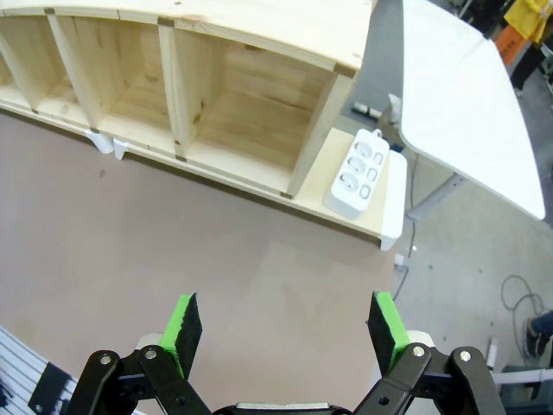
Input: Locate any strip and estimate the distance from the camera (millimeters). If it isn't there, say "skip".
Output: [355, 174], 528 millimetres
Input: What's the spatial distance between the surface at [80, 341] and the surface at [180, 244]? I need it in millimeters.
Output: Roughly 244 millimetres in a straight line.
